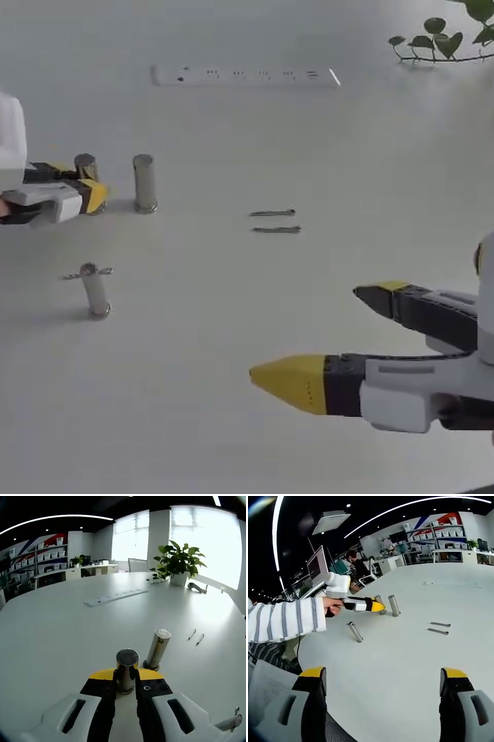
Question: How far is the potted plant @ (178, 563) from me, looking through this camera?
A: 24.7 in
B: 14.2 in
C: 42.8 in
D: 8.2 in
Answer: A

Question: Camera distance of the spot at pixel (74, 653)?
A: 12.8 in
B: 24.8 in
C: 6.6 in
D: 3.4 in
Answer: C

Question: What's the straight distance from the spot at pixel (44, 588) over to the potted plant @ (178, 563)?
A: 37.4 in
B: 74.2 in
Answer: A

